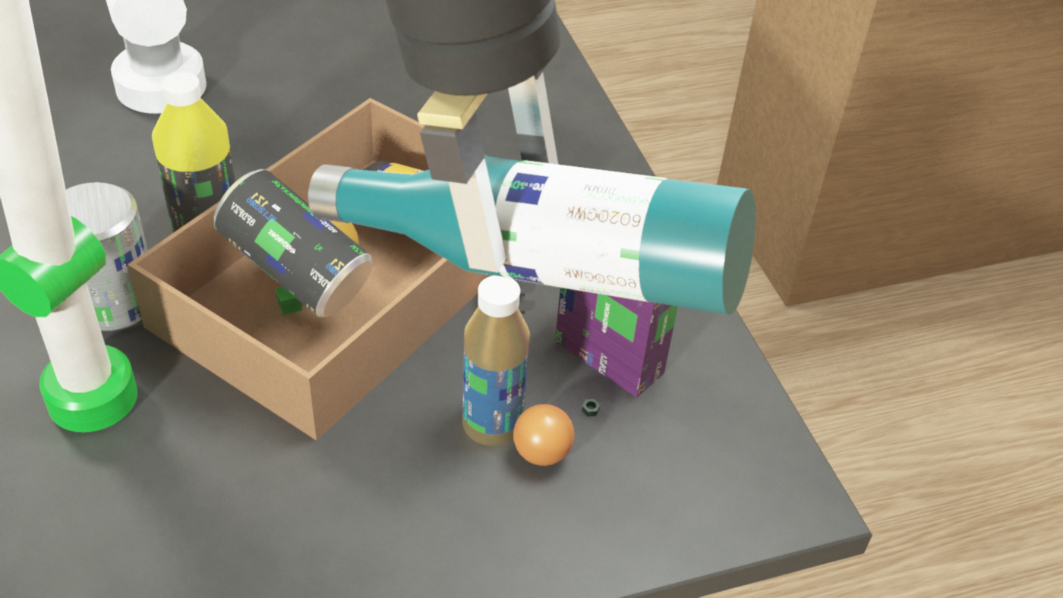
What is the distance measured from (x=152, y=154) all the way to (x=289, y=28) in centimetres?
26.1

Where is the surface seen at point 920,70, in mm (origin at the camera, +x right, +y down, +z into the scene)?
(559, -328, 1696)

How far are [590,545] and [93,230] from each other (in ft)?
1.524

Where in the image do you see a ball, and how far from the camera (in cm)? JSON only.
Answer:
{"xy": [544, 435], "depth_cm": 90.6}

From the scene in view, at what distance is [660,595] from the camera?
872 millimetres

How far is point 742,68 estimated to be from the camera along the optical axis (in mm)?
1984

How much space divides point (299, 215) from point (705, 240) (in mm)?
498

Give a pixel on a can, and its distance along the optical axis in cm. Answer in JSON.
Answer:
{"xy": [292, 243], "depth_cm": 94.1}

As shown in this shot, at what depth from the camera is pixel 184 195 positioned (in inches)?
40.53

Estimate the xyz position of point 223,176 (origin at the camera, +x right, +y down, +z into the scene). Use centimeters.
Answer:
(-27.0, -10.7, 103.4)

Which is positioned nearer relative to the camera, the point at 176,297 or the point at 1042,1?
the point at 176,297

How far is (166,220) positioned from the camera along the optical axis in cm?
111.7

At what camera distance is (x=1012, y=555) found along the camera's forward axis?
5.473 ft

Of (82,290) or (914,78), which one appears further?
(914,78)

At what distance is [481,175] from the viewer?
53.5 cm

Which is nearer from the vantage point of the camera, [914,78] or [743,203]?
[743,203]

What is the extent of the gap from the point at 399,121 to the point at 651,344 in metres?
0.353

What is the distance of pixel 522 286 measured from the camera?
3.543 ft

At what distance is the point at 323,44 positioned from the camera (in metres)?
1.338
